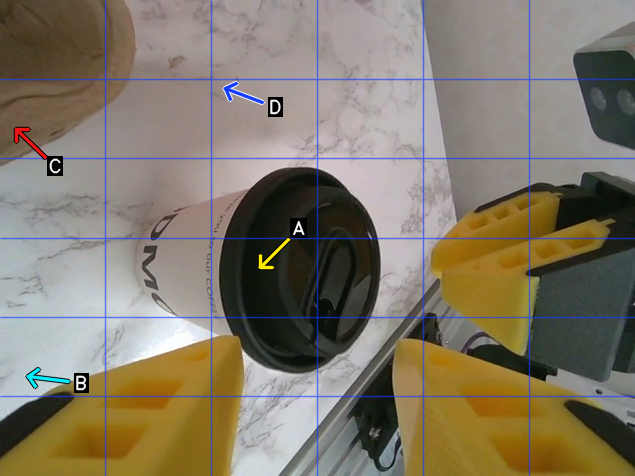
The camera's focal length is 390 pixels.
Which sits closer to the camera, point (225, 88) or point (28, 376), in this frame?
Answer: Pretty sure it's point (28, 376).
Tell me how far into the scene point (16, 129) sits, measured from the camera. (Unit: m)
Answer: About 0.115 m.
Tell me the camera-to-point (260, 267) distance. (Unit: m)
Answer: Approximately 0.141 m.
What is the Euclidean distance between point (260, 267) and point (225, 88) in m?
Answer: Around 0.180 m.
